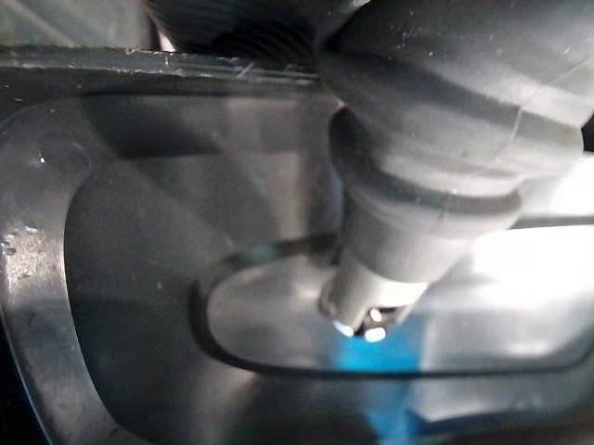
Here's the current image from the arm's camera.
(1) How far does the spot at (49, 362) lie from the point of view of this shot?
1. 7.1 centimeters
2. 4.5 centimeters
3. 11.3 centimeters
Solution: 3. 11.3 centimeters
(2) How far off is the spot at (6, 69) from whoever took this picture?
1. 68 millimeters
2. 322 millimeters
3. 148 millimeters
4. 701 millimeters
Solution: 1. 68 millimeters
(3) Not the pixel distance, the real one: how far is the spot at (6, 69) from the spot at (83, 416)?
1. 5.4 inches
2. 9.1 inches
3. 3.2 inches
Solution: 1. 5.4 inches
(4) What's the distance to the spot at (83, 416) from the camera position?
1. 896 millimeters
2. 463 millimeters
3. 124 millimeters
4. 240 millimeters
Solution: 3. 124 millimeters
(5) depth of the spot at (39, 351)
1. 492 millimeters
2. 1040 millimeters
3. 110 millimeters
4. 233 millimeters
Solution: 3. 110 millimeters
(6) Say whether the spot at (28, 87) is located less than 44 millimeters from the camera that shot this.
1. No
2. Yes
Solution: 1. No
